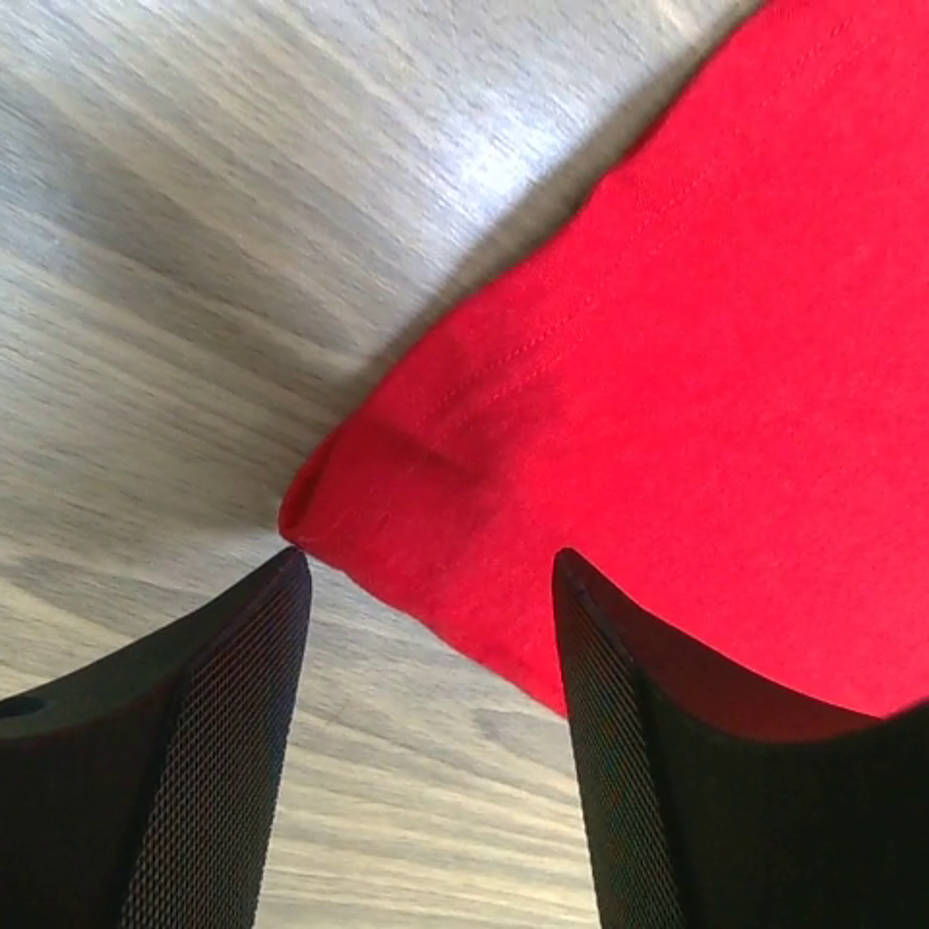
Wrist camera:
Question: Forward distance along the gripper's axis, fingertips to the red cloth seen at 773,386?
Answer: 1.9 inches

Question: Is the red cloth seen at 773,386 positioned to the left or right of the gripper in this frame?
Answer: Right

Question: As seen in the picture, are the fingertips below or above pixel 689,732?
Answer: Above

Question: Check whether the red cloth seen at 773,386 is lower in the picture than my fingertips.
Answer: No

